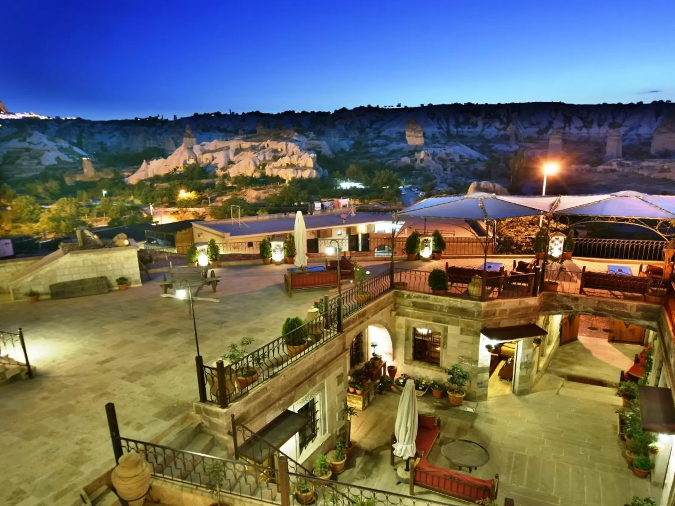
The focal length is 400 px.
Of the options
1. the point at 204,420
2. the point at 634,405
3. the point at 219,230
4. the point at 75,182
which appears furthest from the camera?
the point at 75,182

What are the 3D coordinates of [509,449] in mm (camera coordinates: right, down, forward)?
(5217, 5994, 12548)

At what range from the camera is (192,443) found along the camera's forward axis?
7705 millimetres

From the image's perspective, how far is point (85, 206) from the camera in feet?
204

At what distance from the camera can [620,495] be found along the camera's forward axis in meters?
10.7

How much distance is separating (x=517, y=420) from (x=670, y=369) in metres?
5.11

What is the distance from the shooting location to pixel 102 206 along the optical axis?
60.5 metres

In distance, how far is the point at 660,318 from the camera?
42.9 ft

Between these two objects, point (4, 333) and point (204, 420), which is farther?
point (4, 333)

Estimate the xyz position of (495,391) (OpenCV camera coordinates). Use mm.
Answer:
(6131, 5392, 16043)

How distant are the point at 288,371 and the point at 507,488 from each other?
265 inches

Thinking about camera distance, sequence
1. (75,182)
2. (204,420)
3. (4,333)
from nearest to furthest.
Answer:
(204,420) → (4,333) → (75,182)

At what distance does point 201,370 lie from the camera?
7.64 meters

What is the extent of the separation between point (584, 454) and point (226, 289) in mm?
13158

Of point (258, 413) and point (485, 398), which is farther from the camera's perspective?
point (485, 398)

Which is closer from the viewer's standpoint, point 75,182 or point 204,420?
point 204,420

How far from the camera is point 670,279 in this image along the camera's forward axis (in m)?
13.4

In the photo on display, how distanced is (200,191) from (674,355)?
6563 cm

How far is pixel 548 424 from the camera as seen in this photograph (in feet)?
45.3

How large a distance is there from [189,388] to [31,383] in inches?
155

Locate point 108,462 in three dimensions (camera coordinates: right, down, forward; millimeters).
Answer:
(-3949, 3611, 6731)

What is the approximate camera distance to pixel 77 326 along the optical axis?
12.4 metres

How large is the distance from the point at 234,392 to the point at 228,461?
1.48 meters
